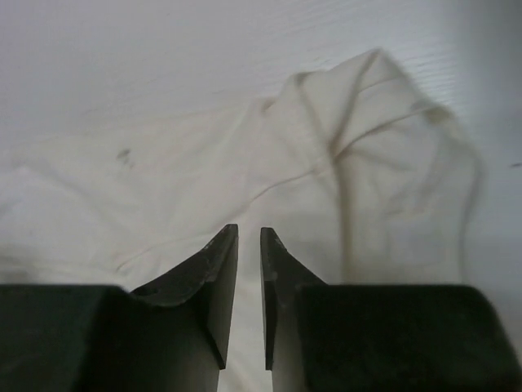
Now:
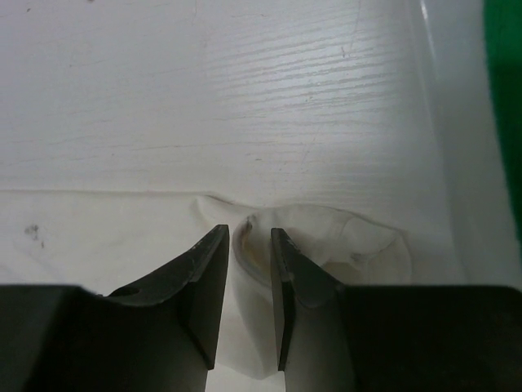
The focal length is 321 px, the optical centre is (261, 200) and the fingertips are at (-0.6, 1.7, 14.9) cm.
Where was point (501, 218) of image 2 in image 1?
out of view
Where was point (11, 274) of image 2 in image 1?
[105, 198]
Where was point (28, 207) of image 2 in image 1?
[120, 138]
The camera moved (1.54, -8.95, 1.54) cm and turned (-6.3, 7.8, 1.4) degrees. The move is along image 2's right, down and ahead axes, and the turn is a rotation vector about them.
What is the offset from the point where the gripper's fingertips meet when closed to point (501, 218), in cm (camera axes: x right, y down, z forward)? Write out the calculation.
Match in image 1: out of view, so can't triangulate
Depth by eye: about 14.3 cm
Right of the camera: about 10.9 cm
Down from the camera: about 0.8 cm
From the fingertips = (right, down, depth) - fingertips = (10.9, 0.8, 14.3) - (-0.6, 1.7, 14.9) = (11.5, -0.9, -0.6) cm
Between the fingers? no
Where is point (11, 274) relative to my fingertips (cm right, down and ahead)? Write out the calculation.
Match in image 1: (105, 198)
Lens distortion: small
With the camera's turn undone = (105, 198) rotated by (6.3, -7.8, -1.4) degrees = (45, 166)
Shift in y = 166 - 274 = -108 px
Pixels from centre = 166 - 200 = -34 px
Depth = (focal length * move down - pixels from centre * move ahead) / shift = (321 * (-8.95) - (-34) * 1.54) / (-108) = (-2872.95 - (-52.36)) / (-108) = -2820.59 / (-108) = 26.1 cm
Right of the camera: about -20.6 cm
Down from the camera: about 6.1 cm
From the fingertips = (right, down, depth) - fingertips = (-20.6, 6.1, 26.1) - (-0.6, 1.7, 14.9) = (-20.0, 4.4, 11.2) cm
Between the fingers? no
